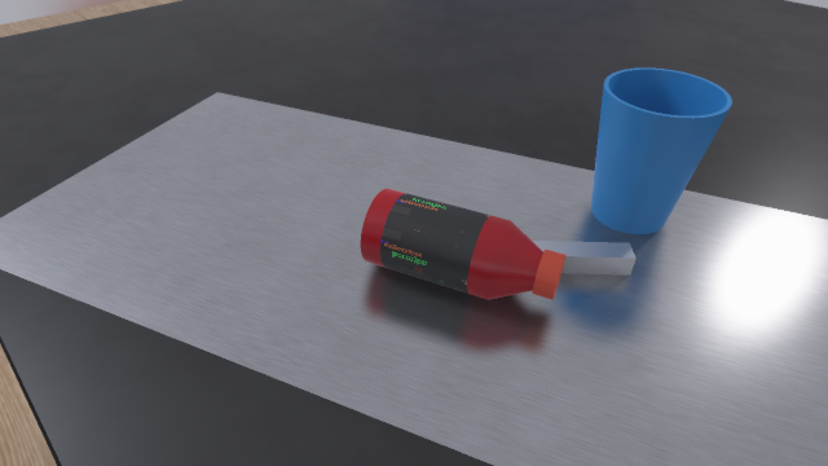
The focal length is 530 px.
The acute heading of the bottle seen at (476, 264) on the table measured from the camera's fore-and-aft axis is 66 deg.
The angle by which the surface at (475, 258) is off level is 55 deg.
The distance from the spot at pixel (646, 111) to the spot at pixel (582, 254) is 10.3 centimetres.
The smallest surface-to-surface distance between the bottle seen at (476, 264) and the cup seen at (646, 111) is 8.8 centimetres.
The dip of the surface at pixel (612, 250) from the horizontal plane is 1 deg.
